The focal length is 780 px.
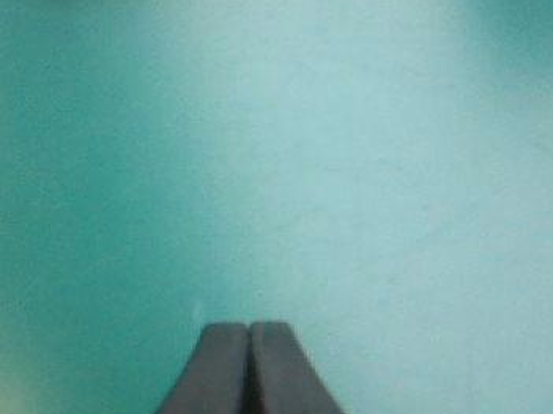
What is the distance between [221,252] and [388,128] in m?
0.081

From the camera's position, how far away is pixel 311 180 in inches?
11.89

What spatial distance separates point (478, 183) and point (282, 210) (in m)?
0.075

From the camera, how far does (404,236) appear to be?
0.297 metres

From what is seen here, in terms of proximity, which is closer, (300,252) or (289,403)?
(289,403)

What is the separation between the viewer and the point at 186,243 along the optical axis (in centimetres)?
29.8

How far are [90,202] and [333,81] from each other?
0.351 feet

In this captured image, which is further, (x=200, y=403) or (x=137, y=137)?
(x=137, y=137)

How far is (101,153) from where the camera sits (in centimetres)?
30.5

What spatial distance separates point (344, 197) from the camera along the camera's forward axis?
30.0 cm

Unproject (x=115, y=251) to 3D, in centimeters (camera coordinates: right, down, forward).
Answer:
(-6.2, 1.7, 29.8)

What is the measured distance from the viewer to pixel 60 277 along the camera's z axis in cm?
29.6

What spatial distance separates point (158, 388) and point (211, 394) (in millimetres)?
203

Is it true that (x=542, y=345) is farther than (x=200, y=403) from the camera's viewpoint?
Yes

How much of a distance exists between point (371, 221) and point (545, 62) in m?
0.094

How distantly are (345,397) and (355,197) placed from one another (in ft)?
0.243

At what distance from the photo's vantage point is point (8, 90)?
0.311 metres

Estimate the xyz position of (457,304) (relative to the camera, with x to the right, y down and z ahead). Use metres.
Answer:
(0.066, 0.036, 0.292)

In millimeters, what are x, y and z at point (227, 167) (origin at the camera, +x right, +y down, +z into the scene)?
(-19, -15, 303)

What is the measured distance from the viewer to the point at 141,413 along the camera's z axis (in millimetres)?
287

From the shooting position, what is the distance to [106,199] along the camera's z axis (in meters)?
0.302
